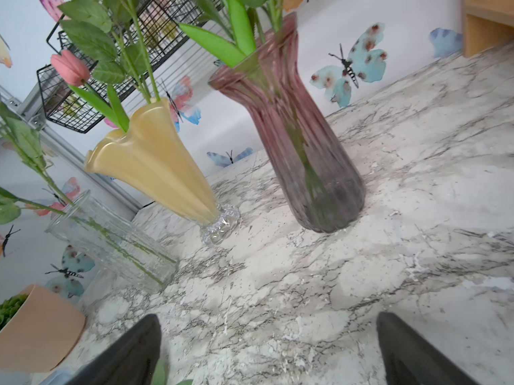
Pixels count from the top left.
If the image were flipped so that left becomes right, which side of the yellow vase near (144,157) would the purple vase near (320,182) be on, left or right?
left
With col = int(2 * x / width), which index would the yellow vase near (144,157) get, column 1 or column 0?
column 0
